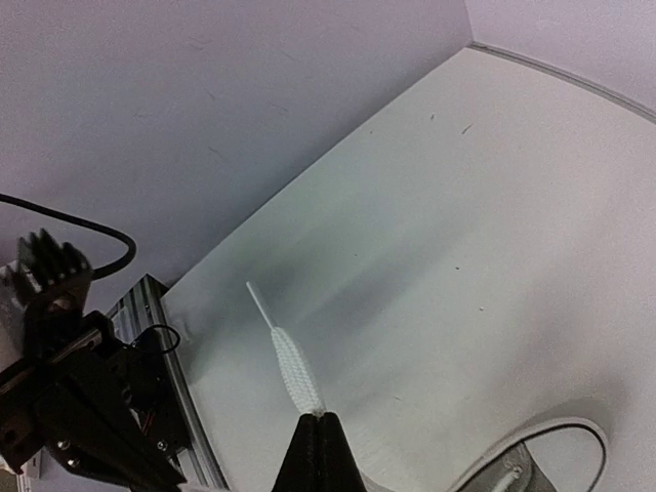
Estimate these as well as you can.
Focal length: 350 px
The depth at the surface at (26, 325) is 0.100 m.
The camera sees the surface at (526, 201) at a depth of 0.352 m.
The picture puts the surface at (381, 401) at a depth of 0.313 m.
